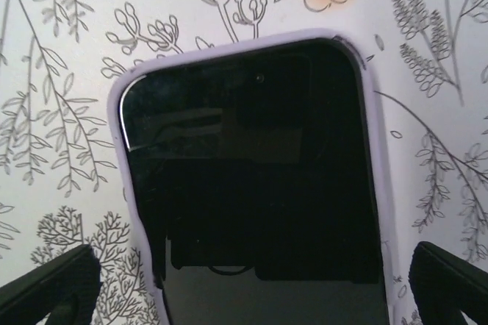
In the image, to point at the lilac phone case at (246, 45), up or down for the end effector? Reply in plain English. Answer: For the fingers to point right at the lilac phone case, the wrist-cam view says move up.
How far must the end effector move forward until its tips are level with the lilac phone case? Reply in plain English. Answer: For the fingertips to be even with the lilac phone case, the arm must advance 1.2 inches.
